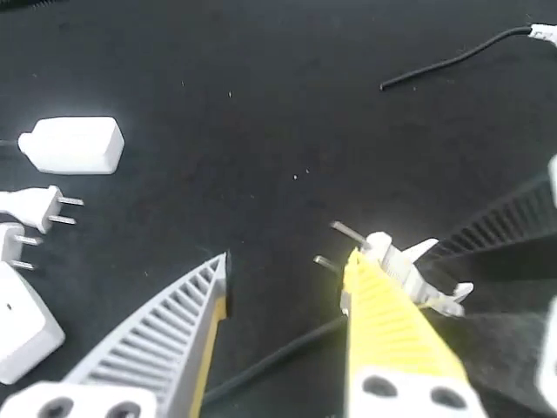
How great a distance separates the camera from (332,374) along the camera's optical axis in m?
0.181

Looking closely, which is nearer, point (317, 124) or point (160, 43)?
point (317, 124)

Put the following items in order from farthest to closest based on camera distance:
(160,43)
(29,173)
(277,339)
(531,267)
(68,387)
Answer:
(160,43) → (29,173) → (277,339) → (531,267) → (68,387)

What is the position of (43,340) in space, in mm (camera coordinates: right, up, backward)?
(-99, -60, -175)

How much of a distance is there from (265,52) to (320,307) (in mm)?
224

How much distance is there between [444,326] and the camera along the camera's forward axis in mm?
121

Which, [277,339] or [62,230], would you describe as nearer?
[277,339]

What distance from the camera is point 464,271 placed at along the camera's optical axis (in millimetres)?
129

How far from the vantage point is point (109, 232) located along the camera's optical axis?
8.89 inches

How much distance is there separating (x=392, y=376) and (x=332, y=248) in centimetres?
14.8

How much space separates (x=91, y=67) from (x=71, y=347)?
0.753ft

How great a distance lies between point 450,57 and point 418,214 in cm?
16.7

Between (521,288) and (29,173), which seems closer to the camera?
(521,288)

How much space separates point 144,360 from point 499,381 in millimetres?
85

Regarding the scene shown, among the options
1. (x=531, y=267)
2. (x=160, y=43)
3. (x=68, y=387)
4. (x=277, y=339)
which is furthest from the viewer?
(x=160, y=43)

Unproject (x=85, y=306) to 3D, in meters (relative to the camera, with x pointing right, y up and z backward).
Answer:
(-0.091, -0.052, -0.199)

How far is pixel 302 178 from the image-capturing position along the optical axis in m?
0.250

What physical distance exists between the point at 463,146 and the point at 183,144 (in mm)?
188

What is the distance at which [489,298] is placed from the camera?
0.124 meters

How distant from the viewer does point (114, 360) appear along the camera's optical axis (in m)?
0.086

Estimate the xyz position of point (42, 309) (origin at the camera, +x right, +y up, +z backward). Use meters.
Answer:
(-0.102, -0.048, -0.180)

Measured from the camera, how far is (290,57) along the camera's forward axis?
1.076 feet

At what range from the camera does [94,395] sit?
7.3cm
